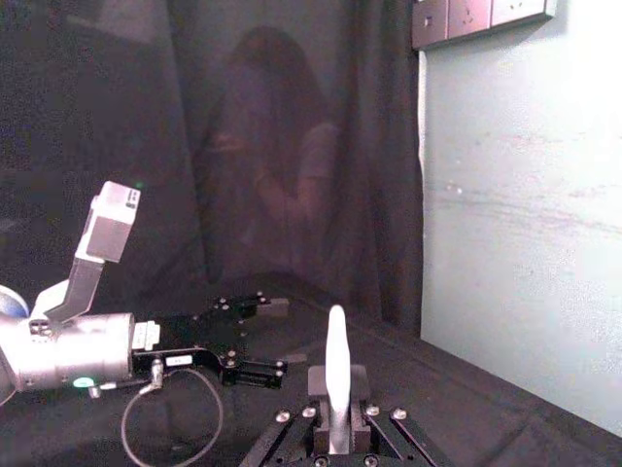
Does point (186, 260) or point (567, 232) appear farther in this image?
point (186, 260)

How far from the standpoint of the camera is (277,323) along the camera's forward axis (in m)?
0.638

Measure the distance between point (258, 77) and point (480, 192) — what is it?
50.4 centimetres

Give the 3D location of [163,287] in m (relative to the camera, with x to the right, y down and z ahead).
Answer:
(-0.302, 0.109, 0.788)

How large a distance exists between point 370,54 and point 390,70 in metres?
0.053

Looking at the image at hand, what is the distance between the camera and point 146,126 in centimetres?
69.8

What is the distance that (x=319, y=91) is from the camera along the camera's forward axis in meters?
0.807

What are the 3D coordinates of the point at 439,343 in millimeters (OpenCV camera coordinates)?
(313, 265, 923)

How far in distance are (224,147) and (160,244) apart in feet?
0.765

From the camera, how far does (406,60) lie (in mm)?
813

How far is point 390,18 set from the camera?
79.3cm

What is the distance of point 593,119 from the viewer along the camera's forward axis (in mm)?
598

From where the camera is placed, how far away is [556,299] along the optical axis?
687 mm

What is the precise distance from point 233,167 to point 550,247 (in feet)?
2.040

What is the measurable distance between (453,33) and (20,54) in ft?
2.462

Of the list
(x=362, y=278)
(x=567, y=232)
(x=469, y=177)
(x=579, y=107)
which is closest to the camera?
(x=579, y=107)

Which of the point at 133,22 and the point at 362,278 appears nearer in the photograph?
the point at 133,22

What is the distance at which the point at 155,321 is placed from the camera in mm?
362

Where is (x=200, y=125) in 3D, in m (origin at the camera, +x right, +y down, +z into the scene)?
(-0.213, -0.212, 0.741)

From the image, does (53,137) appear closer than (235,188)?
Yes

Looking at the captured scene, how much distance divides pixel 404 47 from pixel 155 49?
1.627 feet

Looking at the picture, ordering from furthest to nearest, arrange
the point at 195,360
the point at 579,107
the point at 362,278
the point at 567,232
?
1. the point at 362,278
2. the point at 567,232
3. the point at 579,107
4. the point at 195,360

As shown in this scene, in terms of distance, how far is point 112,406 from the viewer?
0.449m
